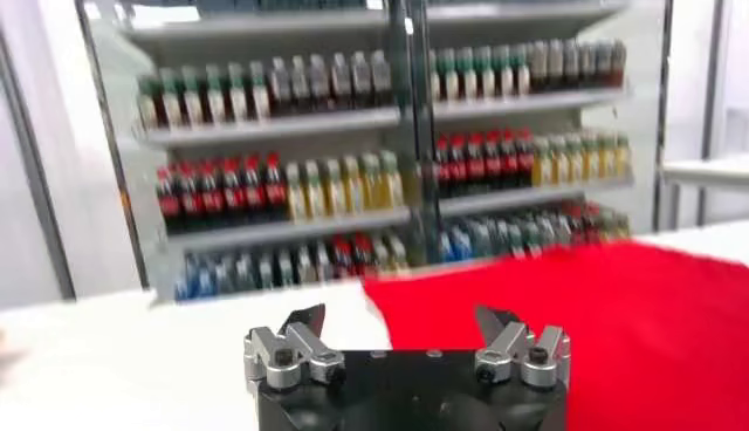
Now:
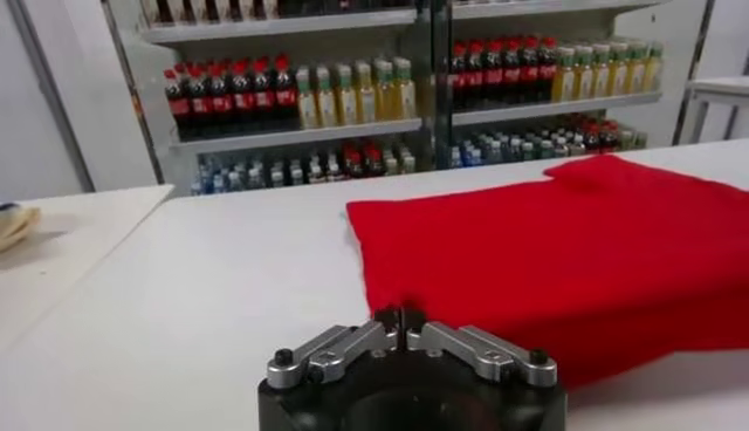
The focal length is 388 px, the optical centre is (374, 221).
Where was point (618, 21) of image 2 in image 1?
[583, 115]
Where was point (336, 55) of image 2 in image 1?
[325, 151]
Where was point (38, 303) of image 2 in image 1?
out of view
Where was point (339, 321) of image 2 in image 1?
out of view
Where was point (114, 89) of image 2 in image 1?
[105, 187]
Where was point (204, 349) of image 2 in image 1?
out of view
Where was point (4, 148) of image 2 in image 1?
out of view
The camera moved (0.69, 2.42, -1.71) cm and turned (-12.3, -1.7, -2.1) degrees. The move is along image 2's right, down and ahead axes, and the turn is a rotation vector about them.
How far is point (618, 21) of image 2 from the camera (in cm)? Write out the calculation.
Same point in image 1: (583, 115)
Lens distortion: small
With the camera's turn undone = (583, 115) rotated by (12.3, 1.7, 2.1) degrees = (623, 25)
Parallax in x = 623 − 618 = 5 px, too small to triangulate
Depth by eye ≈ 171.0 cm
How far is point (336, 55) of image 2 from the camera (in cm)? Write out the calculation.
Same point in image 1: (325, 151)
Lens distortion: small
With the camera's turn undone = (325, 151) rotated by (12.3, 1.7, 2.1) degrees = (338, 59)
Parallax in y = 59 − 55 = 4 px, too small to triangulate
Depth by eye ≈ 159.6 cm
